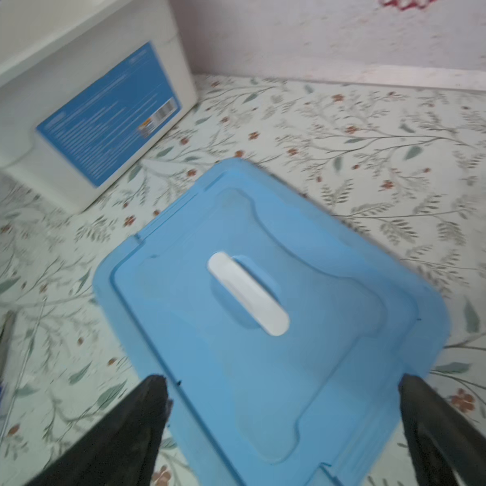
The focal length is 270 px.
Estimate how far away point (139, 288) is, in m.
0.300
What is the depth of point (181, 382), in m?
0.244
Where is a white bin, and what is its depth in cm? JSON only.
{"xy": [39, 85], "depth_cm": 28.5}
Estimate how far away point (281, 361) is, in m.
0.240
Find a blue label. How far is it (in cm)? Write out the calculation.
Location: (109, 120)
Opposite edges: (66, 157), (167, 80)
Size in the image = sqrt((167 - 66)**2 + (157 - 80)**2) = 127 px
Physical size ~ 17.5 cm
Distance from the camera = focal length * physical size / size in the image = 270 * 17.5 / 127 = 37.2 cm
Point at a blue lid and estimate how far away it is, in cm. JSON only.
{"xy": [288, 412], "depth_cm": 22.0}
